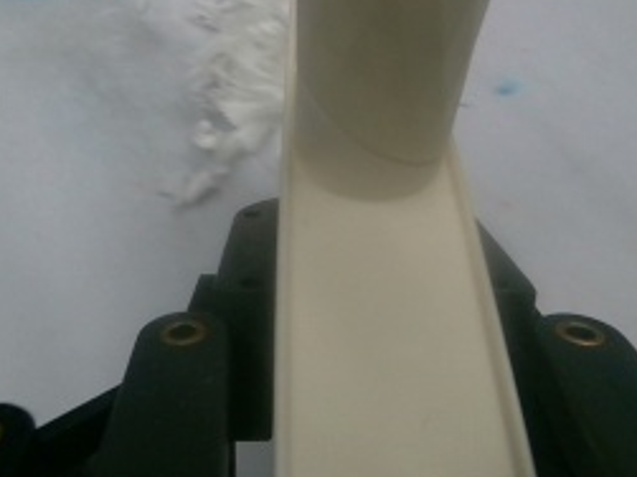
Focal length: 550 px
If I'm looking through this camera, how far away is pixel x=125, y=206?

Approx. 0.189 m.

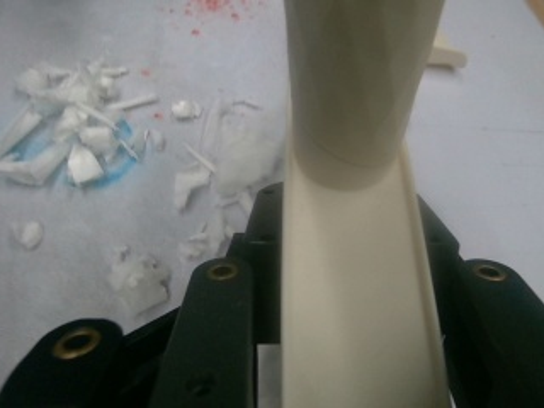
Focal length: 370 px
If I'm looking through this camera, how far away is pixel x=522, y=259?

Approx. 0.188 m.

